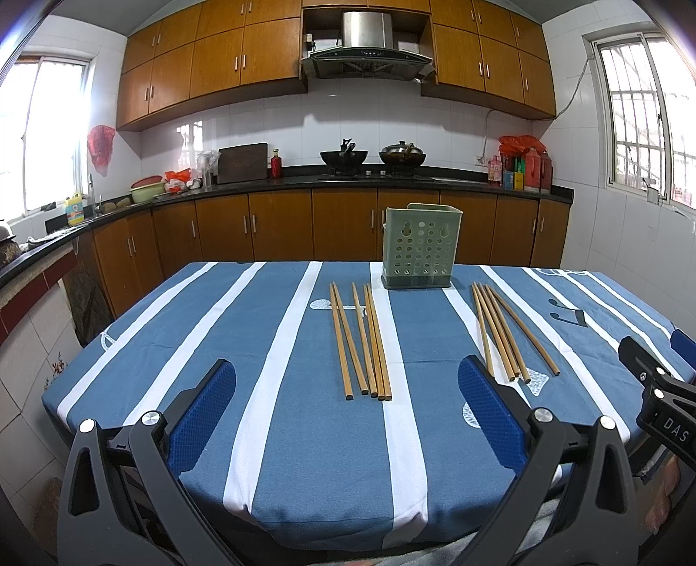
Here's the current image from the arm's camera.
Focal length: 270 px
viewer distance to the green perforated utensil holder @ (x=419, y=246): 451 millimetres
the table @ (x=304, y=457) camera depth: 187 millimetres
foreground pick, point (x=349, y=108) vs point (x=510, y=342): Point (x=510, y=342)
